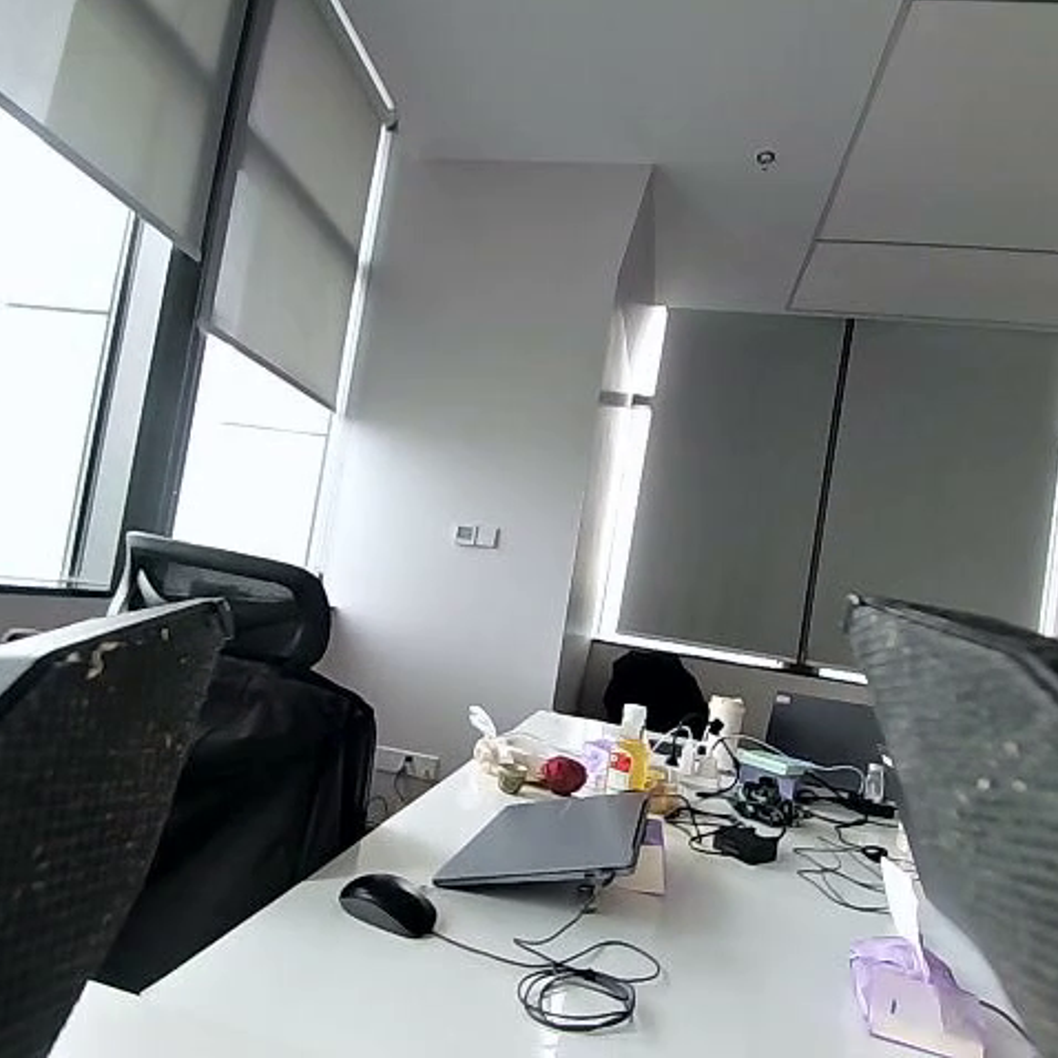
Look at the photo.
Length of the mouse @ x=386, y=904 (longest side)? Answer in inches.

4.0 inches

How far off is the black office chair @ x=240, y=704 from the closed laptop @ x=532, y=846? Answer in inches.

15.7 inches

